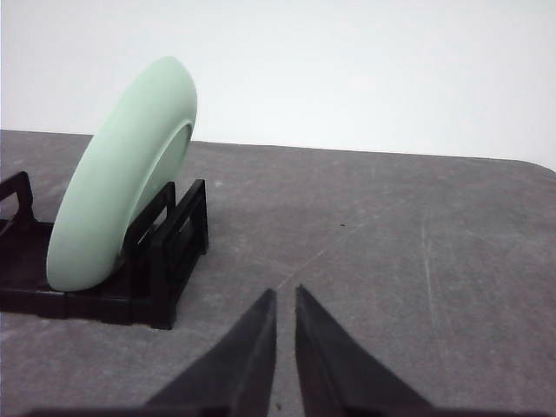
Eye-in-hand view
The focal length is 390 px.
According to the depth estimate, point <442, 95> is 68.0 cm from the camera.
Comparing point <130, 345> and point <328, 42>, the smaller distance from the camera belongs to point <130, 345>.
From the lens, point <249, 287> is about 35.6 cm away.
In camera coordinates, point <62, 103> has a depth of 72.3 cm.
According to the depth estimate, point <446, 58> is 65.5 cm from the camera.
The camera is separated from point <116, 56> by 68.2 cm.
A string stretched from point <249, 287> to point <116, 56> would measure 53.3 cm.
